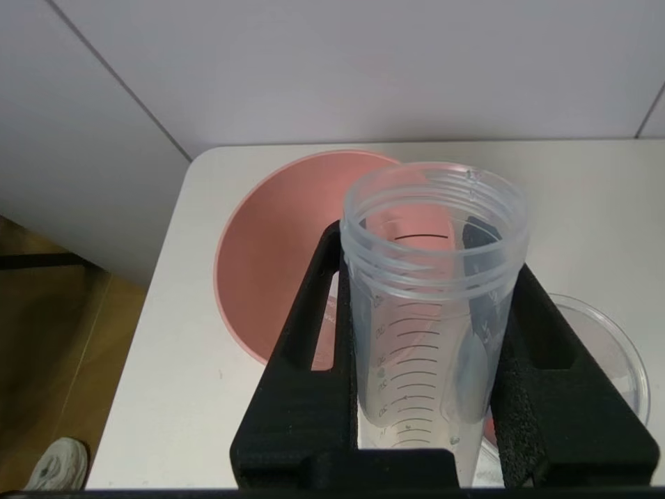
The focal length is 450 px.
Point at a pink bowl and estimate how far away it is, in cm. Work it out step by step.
Location: (269, 265)
Edge pixels: (225, 322), (339, 151)
Apparent size = √((339 − 225)² + (322 − 151)²) = 206 px
Real size ≈ 13.3 cm
Depth = focal length × real size / apparent size = 450 × 13.3 / 206 = 29.1 cm
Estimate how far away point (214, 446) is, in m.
0.316
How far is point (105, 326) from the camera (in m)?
1.230
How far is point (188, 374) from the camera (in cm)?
34.2
